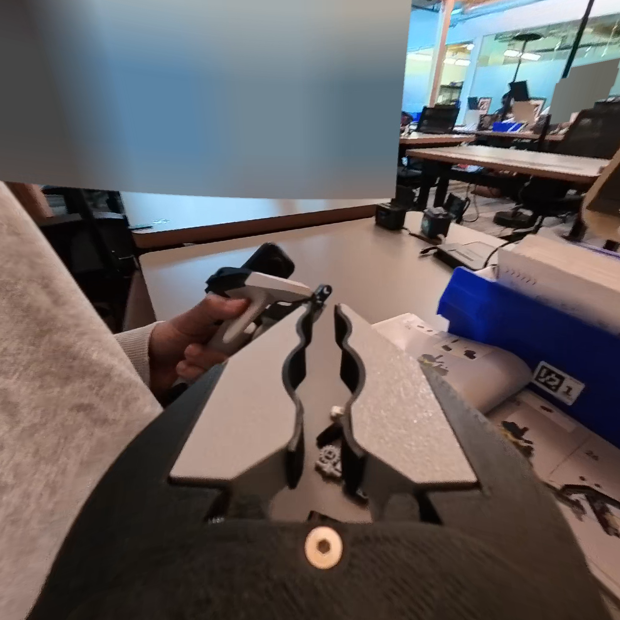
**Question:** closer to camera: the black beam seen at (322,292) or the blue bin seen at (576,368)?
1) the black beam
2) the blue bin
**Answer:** 1

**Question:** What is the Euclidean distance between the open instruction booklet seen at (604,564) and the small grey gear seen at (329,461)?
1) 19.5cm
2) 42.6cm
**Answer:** 1

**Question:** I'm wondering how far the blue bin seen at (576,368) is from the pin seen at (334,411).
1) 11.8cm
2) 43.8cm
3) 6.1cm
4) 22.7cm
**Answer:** 4

